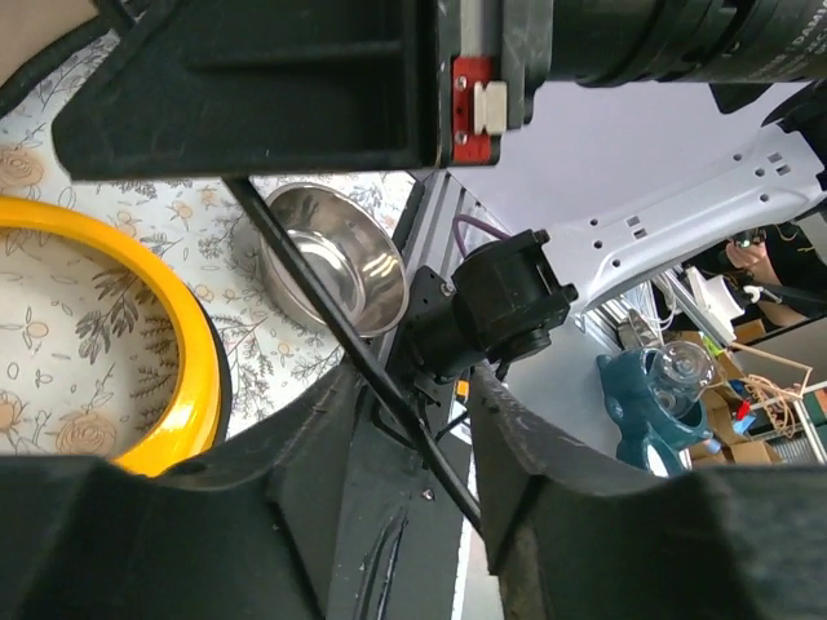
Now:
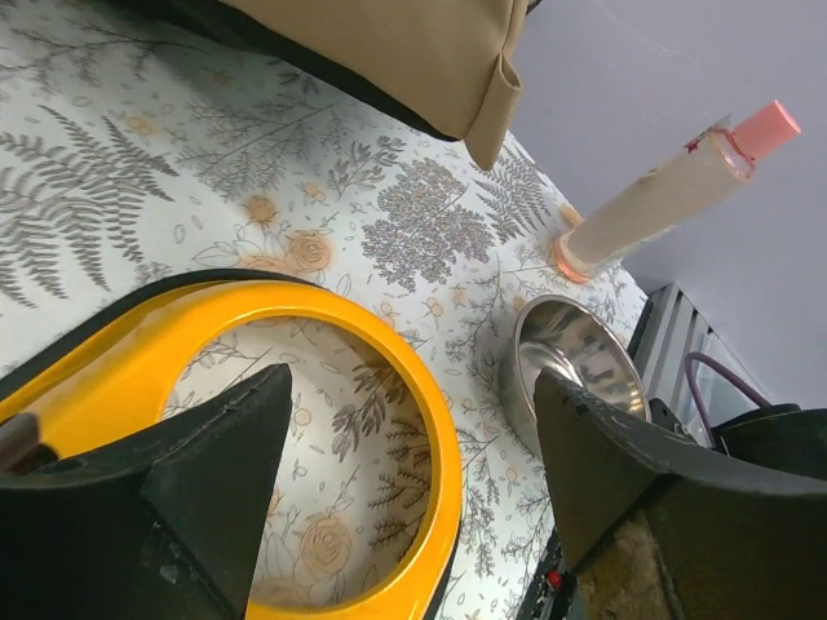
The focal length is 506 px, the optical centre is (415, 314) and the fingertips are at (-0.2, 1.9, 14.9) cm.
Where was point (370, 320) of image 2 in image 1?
[104, 230]
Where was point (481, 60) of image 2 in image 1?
out of view
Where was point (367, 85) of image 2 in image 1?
out of view
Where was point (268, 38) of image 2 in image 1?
out of view
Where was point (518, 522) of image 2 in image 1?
[295, 386]
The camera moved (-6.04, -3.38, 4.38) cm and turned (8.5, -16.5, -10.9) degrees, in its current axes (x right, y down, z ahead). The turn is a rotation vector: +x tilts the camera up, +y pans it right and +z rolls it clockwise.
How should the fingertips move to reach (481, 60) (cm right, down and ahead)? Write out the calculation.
Match in image 1: out of view, so can't triangulate
Estimated depth ~ 23.1 cm
Right of the camera ~ 3.0 cm
Down from the camera ~ -11.8 cm
From the fingertips = (right, down, depth) - fingertips = (3.0, -11.8, 23.1) - (-0.2, 1.9, 14.9) = (3.2, -13.7, 8.2) cm
Between the fingers? no
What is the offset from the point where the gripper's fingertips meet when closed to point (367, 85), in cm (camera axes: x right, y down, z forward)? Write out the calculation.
Match in image 1: out of view, so can't triangulate
Estimated depth ~ 26.8 cm
Right of the camera = (x - centre x) * depth / focal length = (367 - 415) * 26.8 / 506 = -2.5 cm
Down from the camera = (y - centre y) * depth / focal length = (85 - 314) * 26.8 / 506 = -12.1 cm
From the fingertips = (right, down, depth) - fingertips = (-2.5, -12.1, 26.8) - (-0.2, 1.9, 14.9) = (-2.3, -14.0, 11.9) cm
Between the fingers? no
